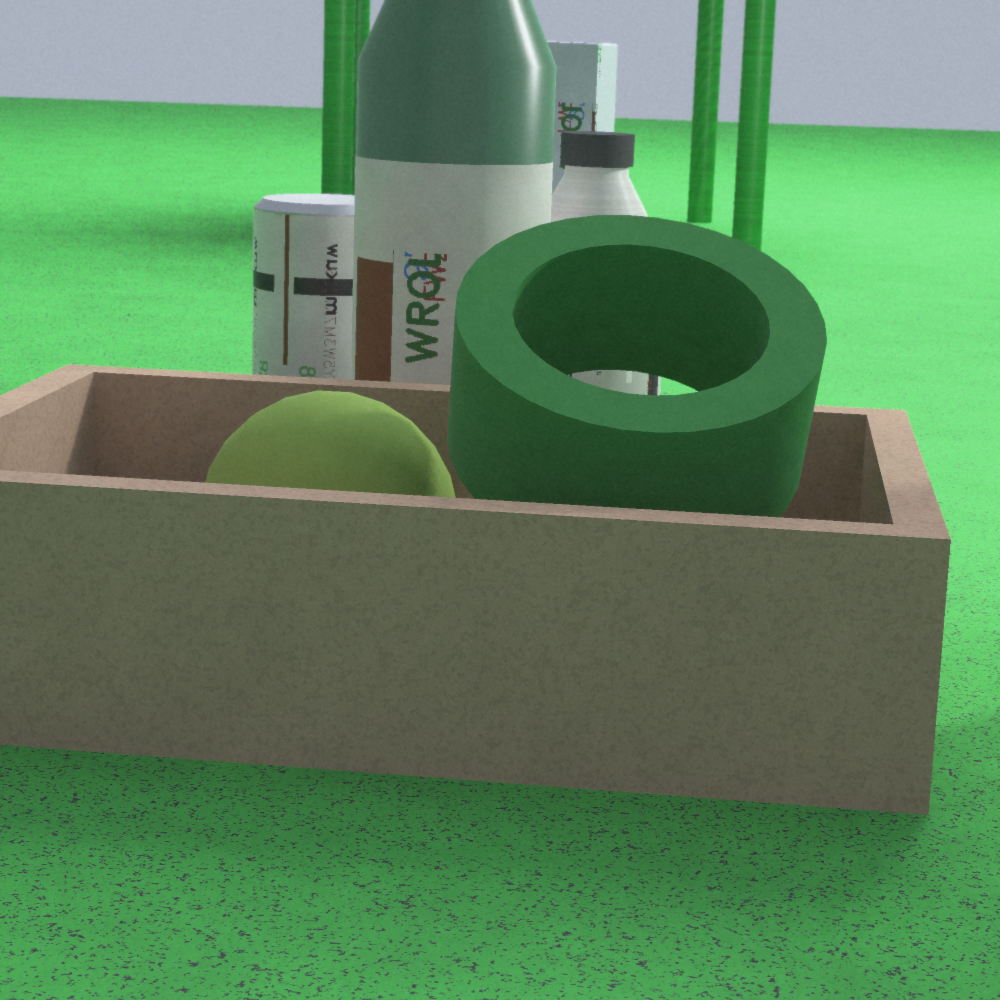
Operator: How far does pixel (30, 408) lie from the point of view of this shot (mm)? Roughly is fine. Reply in plain English.
Robot: From the viewpoint of this photo, pixel (30, 408) is 704mm away.
Operator: How far does pixel (701, 652) lie from the point of view of this shot (mm)? Roughly is fine. Reply in plain English.
Robot: From the viewpoint of this photo, pixel (701, 652) is 571mm away.
Operator: How far does pixel (479, 312) lie from the point of view of this shot (mm)? Roughly is fine. Reply in plain English.
Robot: From the viewpoint of this photo, pixel (479, 312) is 631mm away.
Operator: How far does pixel (941, 251) lie from the point of view of this shot (mm)? Roughly is fine. Reply in plain English.
Robot: From the viewpoint of this photo, pixel (941, 251) is 2137mm away.
Operator: How far does pixel (970, 482) lie from the point of view of this shot (mm)? Roughly is fine. Reply in plain English.
Robot: From the viewpoint of this photo, pixel (970, 482) is 1010mm away.
Operator: How far does pixel (943, 286) lie from the point of view of this shot (mm)? Roughly is fine. Reply in plain English.
Robot: From the viewpoint of this photo, pixel (943, 286) is 1828mm away.
